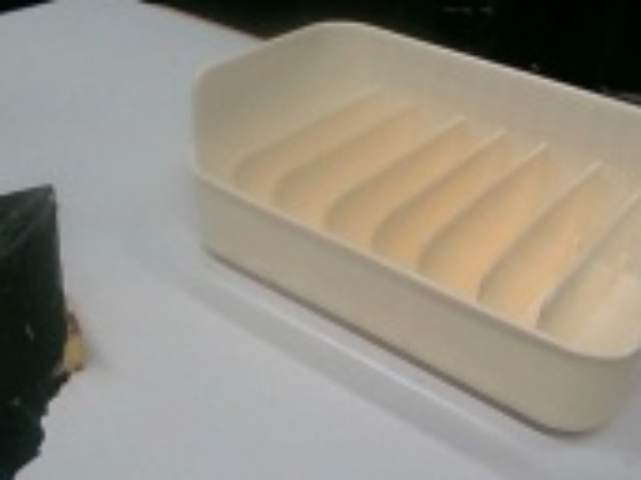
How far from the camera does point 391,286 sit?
0.343m

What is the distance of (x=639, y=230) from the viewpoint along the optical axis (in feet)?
1.319

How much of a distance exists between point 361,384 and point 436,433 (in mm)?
38

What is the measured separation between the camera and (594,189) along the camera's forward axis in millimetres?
407

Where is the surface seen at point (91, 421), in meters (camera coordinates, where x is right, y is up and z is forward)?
(-0.090, -0.071, 0.322)

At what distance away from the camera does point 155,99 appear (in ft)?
1.897

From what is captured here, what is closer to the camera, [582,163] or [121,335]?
[121,335]

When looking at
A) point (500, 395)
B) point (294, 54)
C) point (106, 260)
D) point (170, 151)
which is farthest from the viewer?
point (170, 151)

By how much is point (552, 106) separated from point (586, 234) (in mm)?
66

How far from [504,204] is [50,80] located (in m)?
0.365

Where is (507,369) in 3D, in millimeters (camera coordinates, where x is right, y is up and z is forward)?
(74, -50, 326)

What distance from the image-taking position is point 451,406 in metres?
0.344

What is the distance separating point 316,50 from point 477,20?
1.645 meters

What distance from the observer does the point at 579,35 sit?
2.213 metres

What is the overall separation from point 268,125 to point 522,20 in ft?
6.238

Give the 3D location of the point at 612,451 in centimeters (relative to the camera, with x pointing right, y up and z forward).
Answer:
(11.6, -8.4, 33.0)

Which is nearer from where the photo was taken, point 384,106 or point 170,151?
point 384,106

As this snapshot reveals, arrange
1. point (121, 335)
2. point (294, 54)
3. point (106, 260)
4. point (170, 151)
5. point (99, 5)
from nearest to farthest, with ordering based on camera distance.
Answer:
point (121, 335), point (106, 260), point (294, 54), point (170, 151), point (99, 5)

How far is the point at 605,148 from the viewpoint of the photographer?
1.323 feet

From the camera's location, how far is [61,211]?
0.445 m

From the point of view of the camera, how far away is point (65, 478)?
298 millimetres

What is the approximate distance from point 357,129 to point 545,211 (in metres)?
0.117

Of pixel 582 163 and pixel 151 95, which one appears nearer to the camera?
pixel 582 163
